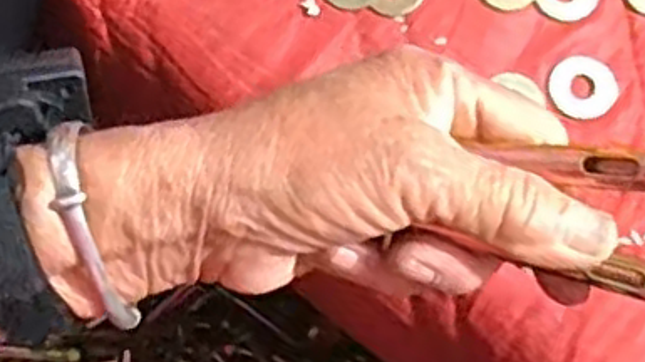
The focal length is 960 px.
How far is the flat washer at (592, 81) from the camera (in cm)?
37.1
